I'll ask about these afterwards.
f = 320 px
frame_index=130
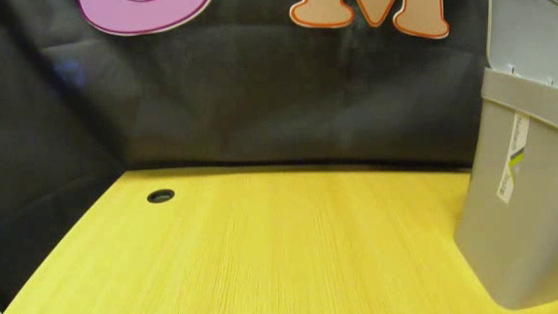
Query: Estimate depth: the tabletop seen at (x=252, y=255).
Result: 36.2 cm
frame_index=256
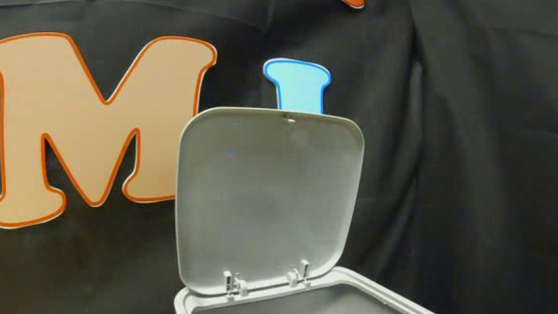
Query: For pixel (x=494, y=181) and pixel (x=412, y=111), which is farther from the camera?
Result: Pixel (x=412, y=111)
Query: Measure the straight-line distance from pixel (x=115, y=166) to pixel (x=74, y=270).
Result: 18.7 cm
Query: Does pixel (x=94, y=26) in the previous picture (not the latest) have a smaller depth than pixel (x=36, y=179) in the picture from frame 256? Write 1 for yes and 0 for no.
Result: 0
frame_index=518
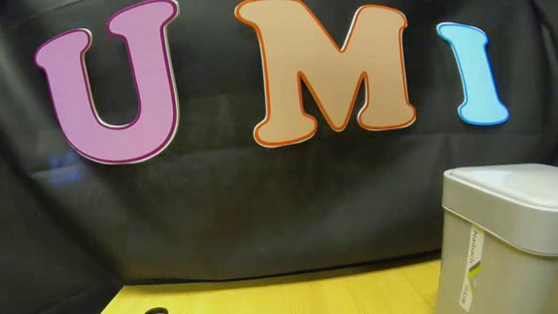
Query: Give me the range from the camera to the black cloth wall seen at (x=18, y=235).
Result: 42.1 cm
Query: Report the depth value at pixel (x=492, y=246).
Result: 23.5 cm
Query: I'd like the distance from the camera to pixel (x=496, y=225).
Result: 23.2 cm
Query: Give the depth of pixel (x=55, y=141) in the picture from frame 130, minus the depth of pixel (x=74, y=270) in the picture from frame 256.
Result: 12.3 cm
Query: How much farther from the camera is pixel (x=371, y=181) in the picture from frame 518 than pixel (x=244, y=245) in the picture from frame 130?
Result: 18.5 cm
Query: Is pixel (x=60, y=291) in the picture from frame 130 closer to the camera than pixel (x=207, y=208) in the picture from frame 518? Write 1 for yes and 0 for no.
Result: 1
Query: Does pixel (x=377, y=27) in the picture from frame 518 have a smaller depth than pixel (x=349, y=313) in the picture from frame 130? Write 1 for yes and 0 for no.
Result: 0
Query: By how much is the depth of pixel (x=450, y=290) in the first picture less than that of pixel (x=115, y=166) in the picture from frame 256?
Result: 11.0 cm
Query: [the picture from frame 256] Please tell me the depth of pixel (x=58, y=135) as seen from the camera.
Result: 34.1 cm
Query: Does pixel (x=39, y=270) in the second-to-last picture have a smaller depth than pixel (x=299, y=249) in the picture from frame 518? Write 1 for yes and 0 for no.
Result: 1
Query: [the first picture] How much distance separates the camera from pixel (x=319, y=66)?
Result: 50.5 cm
